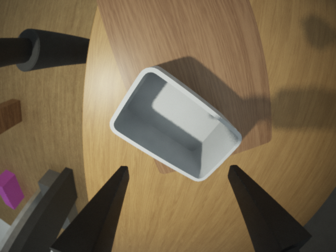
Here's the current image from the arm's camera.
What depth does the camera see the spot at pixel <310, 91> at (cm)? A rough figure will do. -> Roughly 26 cm
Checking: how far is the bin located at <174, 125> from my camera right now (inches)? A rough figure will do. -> Roughly 11 in
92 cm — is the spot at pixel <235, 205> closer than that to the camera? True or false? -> True
